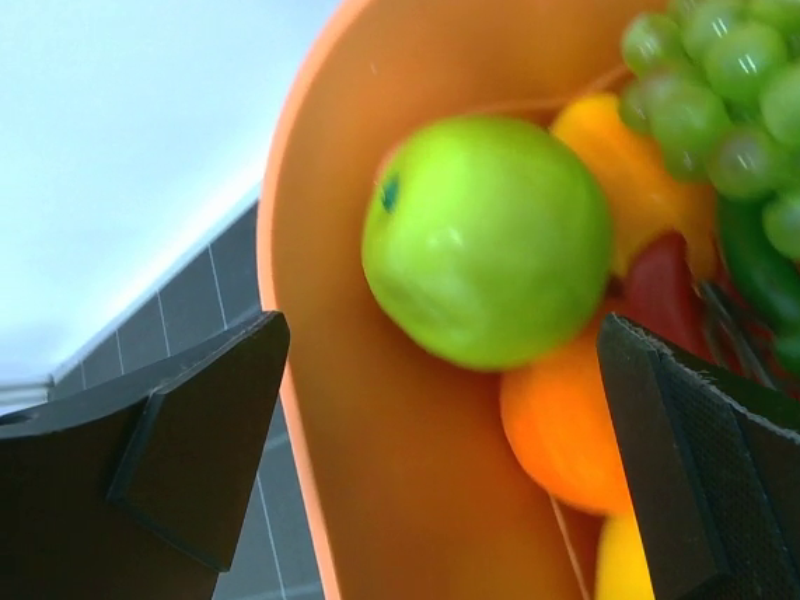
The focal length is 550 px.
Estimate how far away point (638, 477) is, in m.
0.122
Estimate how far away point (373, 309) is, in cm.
19.0
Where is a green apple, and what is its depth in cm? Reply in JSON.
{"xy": [486, 246], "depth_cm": 15.0}
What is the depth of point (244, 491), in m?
0.121
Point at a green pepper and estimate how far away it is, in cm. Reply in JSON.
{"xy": [767, 278], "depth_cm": 14.2}
